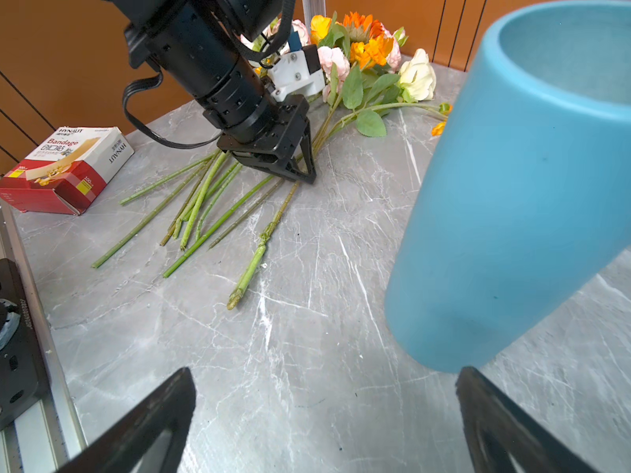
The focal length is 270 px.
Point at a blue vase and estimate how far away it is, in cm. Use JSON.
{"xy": [549, 184], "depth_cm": 7.8}
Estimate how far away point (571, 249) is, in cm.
9.0
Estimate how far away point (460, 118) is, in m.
0.10
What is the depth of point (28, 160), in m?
0.39
